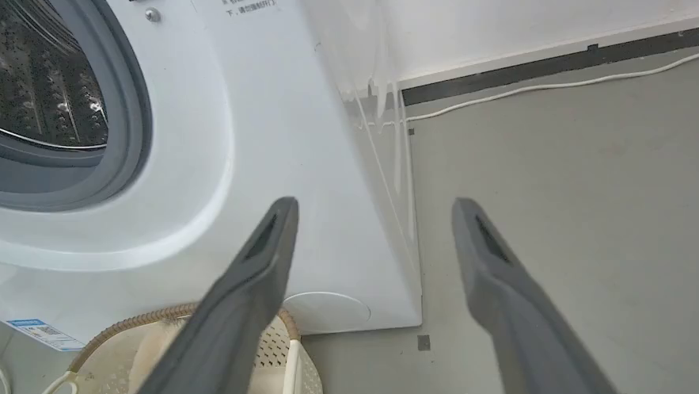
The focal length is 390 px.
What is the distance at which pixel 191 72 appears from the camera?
277 millimetres

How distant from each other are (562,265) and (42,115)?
710 mm

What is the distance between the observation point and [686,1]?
2.202 feet

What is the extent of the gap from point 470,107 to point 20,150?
0.747m

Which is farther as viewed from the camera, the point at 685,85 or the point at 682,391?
the point at 685,85

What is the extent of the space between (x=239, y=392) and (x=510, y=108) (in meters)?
0.819

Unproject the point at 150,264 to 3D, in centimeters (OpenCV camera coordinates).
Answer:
(-21.5, 7.2, 42.8)

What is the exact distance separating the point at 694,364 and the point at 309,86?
51.3cm

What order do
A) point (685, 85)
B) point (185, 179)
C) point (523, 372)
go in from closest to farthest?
point (523, 372)
point (185, 179)
point (685, 85)

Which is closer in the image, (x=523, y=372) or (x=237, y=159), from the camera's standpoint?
(x=523, y=372)

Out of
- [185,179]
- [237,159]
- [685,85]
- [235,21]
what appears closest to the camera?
[235,21]

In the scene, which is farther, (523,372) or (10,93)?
(10,93)

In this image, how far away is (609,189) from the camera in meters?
0.590

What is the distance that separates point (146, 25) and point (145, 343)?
0.389m

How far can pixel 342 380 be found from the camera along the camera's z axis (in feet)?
1.711

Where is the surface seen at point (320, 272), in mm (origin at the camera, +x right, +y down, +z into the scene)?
(-32, 80, 419)

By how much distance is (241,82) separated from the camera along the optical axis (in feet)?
0.844

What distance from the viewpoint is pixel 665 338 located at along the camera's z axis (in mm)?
439

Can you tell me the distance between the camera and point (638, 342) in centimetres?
44.5

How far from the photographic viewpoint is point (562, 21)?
72.1 cm

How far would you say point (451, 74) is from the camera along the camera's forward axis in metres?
0.816

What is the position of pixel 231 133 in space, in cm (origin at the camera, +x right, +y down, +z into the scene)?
(-8.8, -4.8, 29.1)

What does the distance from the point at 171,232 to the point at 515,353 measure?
1.332 ft
